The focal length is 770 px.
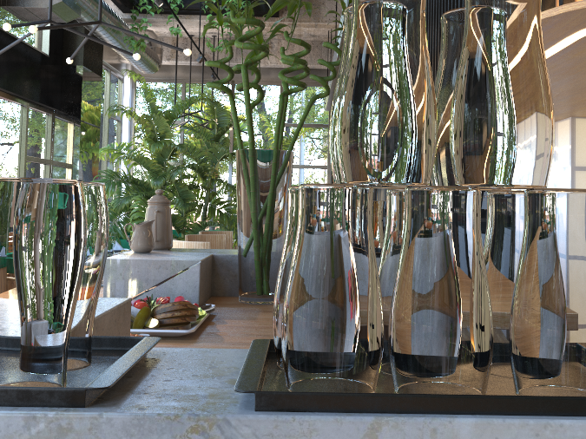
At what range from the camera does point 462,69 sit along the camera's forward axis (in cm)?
77

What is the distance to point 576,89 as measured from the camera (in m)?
3.98

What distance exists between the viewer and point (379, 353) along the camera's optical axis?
778 mm

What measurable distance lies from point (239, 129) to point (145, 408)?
79.1 inches

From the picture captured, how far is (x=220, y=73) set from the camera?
591 inches

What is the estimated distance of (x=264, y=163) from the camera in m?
2.56

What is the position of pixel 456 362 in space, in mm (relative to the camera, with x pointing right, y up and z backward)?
(155, -135, -738)

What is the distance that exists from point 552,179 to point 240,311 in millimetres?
3773

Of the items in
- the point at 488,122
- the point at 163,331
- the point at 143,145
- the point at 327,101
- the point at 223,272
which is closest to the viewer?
the point at 488,122

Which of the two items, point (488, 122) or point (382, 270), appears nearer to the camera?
point (488, 122)

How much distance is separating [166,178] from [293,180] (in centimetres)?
468

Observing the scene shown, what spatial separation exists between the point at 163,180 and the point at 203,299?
27.4 ft

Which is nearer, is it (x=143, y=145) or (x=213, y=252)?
(x=213, y=252)

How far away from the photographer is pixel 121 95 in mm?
14825

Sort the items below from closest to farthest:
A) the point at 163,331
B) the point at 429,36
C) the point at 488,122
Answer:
1. the point at 488,122
2. the point at 163,331
3. the point at 429,36

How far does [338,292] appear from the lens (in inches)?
29.6

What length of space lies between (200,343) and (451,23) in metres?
1.21

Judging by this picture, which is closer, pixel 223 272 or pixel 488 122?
pixel 488 122

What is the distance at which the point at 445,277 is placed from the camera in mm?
743

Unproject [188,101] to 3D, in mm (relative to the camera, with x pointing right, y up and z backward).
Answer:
(-1617, 1829, -11933)

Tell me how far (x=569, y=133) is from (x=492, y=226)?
468cm

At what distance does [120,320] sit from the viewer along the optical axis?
1434mm

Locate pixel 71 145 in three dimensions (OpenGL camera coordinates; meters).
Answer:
(-3.11, 1.05, -10.92)
